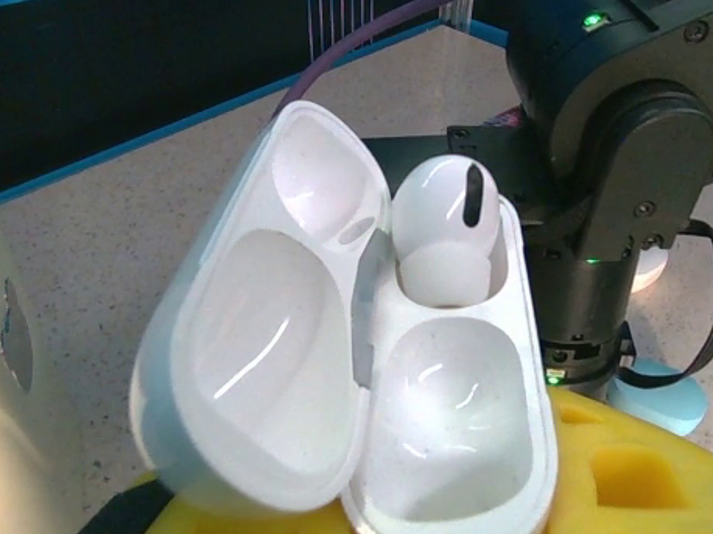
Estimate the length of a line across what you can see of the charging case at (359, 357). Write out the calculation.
Physical size: about 4.2 cm
Endpoints: (180, 266), (556, 458)
Size in the image = sqrt((556 - 180)^2 + (458 - 266)^2) = 422 px
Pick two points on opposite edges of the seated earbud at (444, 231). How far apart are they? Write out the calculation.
Physical size: about 1.5 cm
Endpoints: (393, 231), (498, 231)
Size in the image = 498 - 393 = 105 px
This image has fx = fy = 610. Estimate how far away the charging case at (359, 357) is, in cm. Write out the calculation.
Depth = focal length * physical size / size in the image = 610 * 4.2 / 422 = 6.1 cm
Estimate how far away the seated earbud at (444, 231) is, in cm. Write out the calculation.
Depth = focal length * physical size / size in the image = 610 * 1.5 / 105 = 8.7 cm
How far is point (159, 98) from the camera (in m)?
0.62
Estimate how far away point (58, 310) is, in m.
0.41
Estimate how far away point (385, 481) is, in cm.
6.1
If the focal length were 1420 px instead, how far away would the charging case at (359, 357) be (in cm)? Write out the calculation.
Depth = focal length * physical size / size in the image = 1420 * 4.2 / 422 = 14.1 cm
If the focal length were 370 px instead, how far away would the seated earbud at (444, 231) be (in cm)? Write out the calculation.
Depth = focal length * physical size / size in the image = 370 * 1.5 / 105 = 5.3 cm
